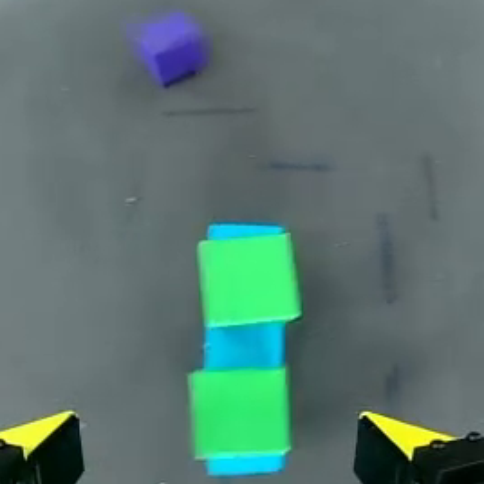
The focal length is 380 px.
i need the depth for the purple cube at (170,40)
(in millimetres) 181 millimetres
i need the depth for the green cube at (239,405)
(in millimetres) 121 millimetres
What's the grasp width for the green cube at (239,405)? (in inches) 1.2 inches
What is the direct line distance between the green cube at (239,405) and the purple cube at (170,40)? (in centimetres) 19.0 centimetres
